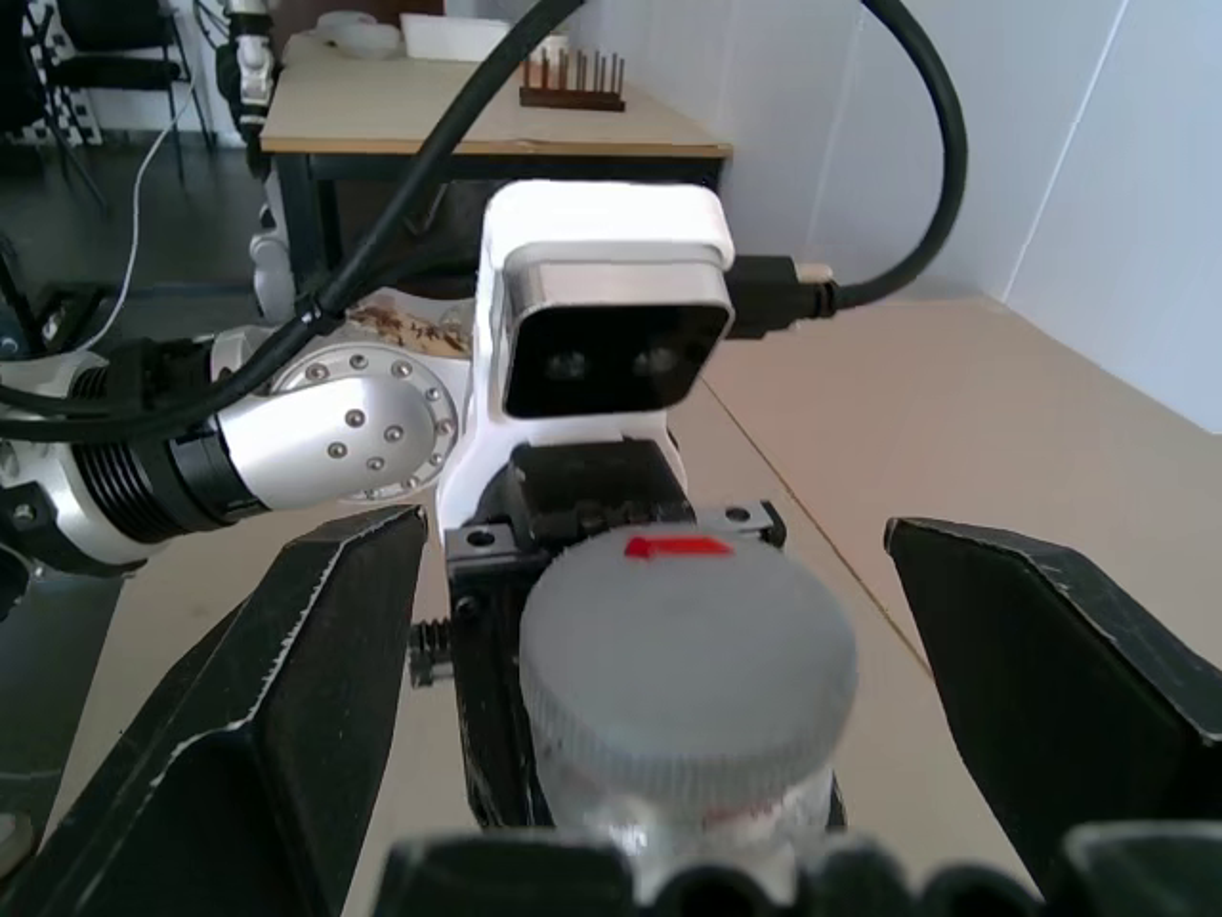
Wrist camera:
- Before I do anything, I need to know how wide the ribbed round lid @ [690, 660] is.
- 0.043 m.
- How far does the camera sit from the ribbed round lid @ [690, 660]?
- 0.095 m.
